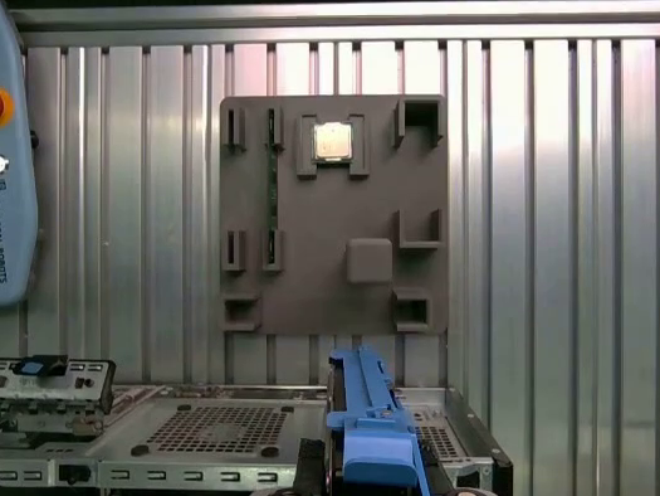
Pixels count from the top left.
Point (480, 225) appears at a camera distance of 17.9 inches.
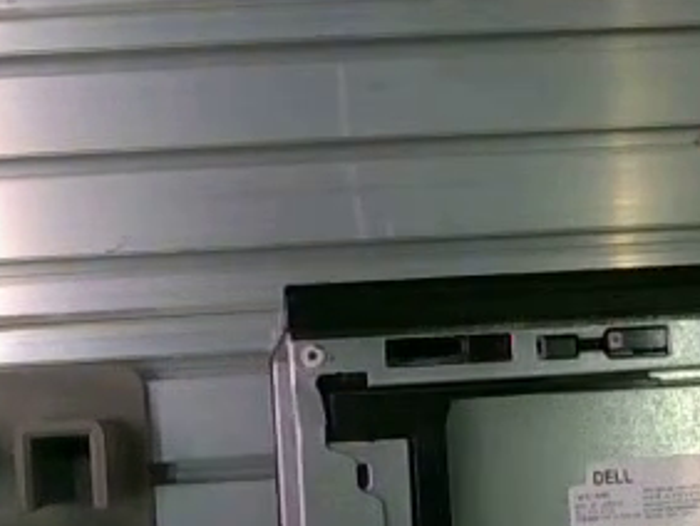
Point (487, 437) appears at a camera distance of 8.4 inches.
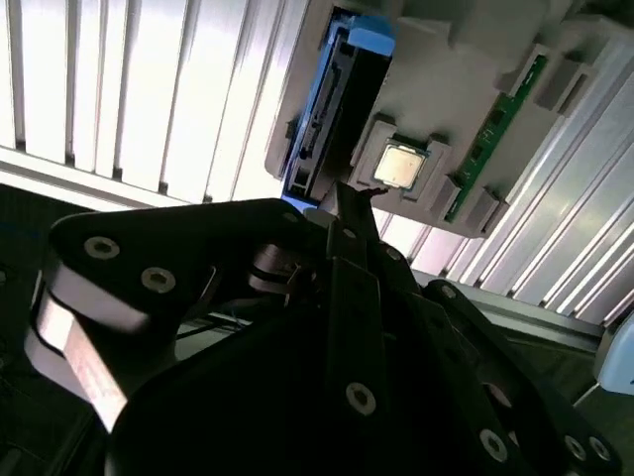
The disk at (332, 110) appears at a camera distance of 6.2 inches.
